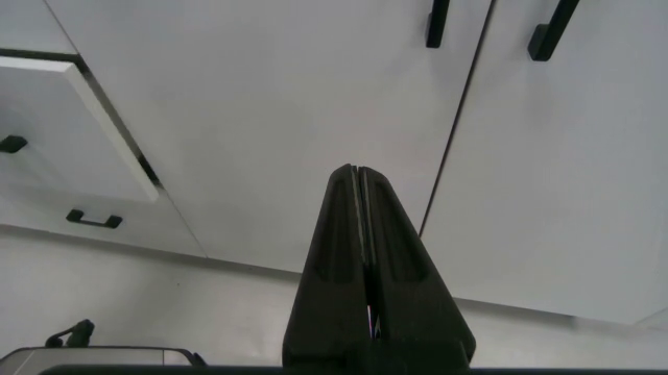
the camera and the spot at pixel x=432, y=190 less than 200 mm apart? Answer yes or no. no
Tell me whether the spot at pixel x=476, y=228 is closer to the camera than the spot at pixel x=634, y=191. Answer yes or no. no
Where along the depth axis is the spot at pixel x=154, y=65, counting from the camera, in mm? 347
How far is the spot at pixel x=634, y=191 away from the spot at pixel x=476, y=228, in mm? 170
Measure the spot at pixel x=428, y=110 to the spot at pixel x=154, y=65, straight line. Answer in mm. 280
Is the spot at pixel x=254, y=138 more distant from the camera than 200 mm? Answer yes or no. yes
